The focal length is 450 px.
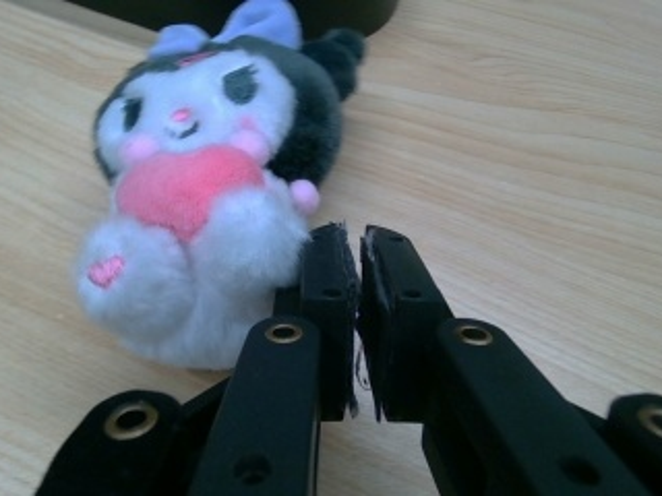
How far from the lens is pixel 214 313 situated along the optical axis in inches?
3.65

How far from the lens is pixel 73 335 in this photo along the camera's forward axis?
123 mm

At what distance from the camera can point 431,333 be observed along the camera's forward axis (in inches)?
2.96

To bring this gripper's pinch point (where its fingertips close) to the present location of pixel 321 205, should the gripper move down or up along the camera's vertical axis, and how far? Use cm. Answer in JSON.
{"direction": "up", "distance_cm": 2.2}

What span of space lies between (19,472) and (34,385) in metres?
0.021

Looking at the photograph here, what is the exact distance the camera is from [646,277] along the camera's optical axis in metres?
0.159

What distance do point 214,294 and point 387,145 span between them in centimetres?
11.2

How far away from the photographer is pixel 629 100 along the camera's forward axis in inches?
8.62

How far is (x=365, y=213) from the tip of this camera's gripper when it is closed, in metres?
0.052

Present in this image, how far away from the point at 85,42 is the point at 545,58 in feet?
0.728

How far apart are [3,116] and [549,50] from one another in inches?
10.02

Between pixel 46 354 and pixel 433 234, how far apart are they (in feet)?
0.409

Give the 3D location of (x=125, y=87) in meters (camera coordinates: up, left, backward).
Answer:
(0.046, 0.058, -0.125)

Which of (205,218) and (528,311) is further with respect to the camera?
(528,311)

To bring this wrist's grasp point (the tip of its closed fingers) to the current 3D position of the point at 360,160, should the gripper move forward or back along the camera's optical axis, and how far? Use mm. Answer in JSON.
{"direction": "forward", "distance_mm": 63}

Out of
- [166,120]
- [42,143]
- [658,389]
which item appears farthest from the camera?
[42,143]

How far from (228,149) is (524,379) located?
6.9cm

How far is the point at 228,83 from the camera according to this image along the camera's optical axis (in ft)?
0.384

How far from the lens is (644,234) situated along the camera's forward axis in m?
0.171

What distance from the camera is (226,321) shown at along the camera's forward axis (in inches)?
3.28

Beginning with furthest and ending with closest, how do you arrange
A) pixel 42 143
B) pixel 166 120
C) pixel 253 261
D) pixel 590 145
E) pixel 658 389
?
1. pixel 590 145
2. pixel 42 143
3. pixel 658 389
4. pixel 166 120
5. pixel 253 261

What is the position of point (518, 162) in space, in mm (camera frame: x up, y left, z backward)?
(35, -76, -185)

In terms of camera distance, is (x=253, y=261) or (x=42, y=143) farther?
(x=42, y=143)

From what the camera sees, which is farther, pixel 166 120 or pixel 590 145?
pixel 590 145

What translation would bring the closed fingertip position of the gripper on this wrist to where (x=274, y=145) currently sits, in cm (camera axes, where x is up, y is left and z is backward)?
(3.3, 2.0, -0.2)

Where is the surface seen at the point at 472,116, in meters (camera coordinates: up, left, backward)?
(0.057, -0.062, -0.198)

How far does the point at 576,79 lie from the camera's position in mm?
224
